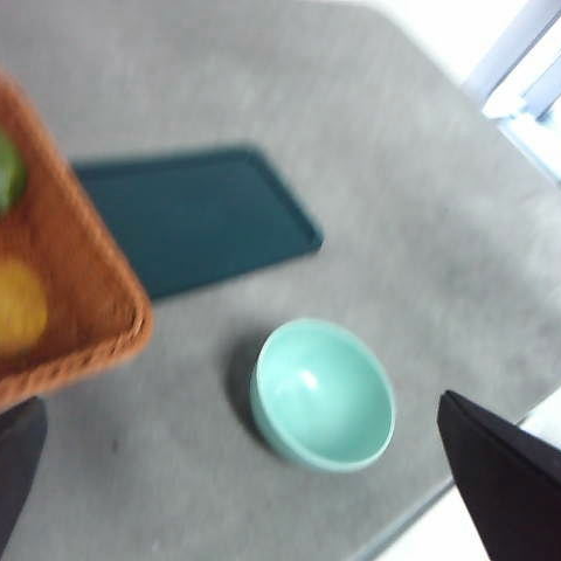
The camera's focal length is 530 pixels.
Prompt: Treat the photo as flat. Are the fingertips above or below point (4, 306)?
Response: The fingertips appear below point (4, 306) in the photo.

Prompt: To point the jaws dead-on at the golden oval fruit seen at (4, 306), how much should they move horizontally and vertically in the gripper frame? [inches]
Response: Aligning the claw with the golden oval fruit seen at (4, 306) in the end effector's frame takes 6.1 inches left and 2.5 inches down.

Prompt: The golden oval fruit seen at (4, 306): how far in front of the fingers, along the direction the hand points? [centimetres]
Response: Depth-wise, along the approach, the golden oval fruit seen at (4, 306) lies in front of the fingers by 20.6 centimetres.

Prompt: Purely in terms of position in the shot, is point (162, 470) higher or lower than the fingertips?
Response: In the shot, point (162, 470) appears lower than the fingertips.

